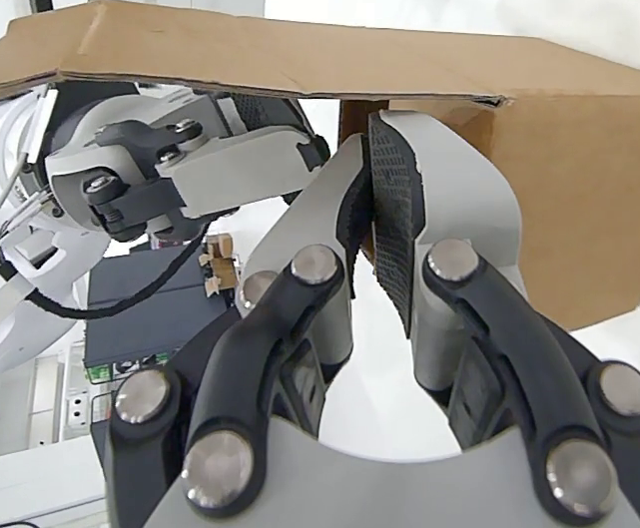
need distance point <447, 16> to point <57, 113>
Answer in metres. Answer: ~0.196 m.
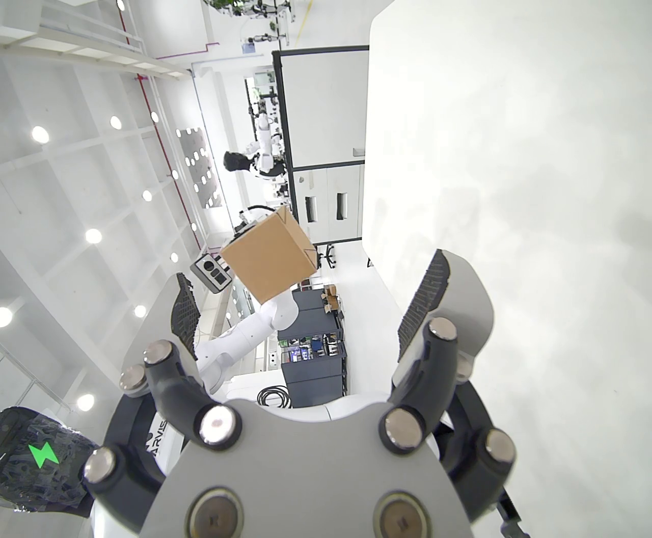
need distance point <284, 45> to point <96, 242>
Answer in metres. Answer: ~4.542 m.
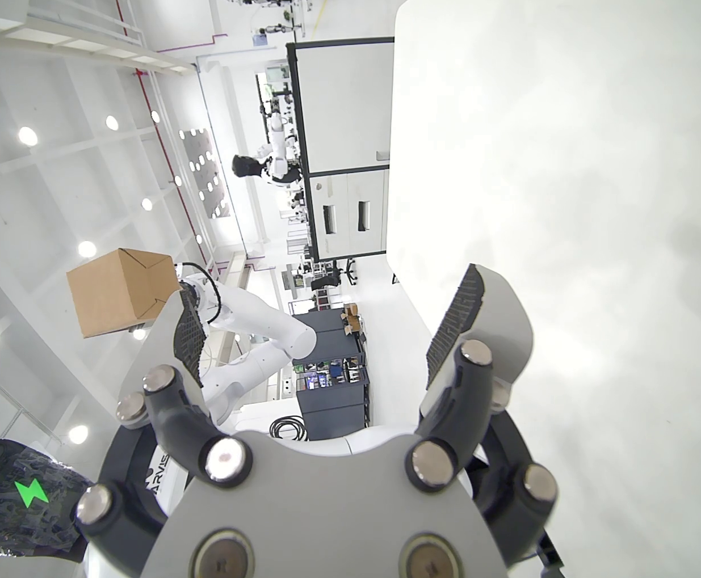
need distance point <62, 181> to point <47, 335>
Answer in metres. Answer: ~1.890 m.
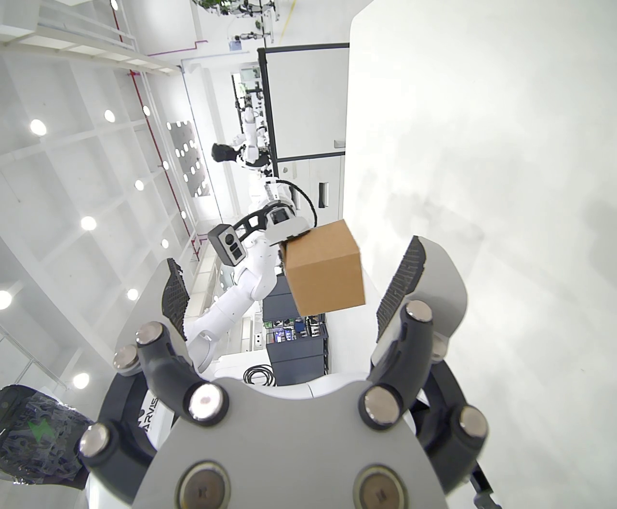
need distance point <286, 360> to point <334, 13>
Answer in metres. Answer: ~4.860 m.
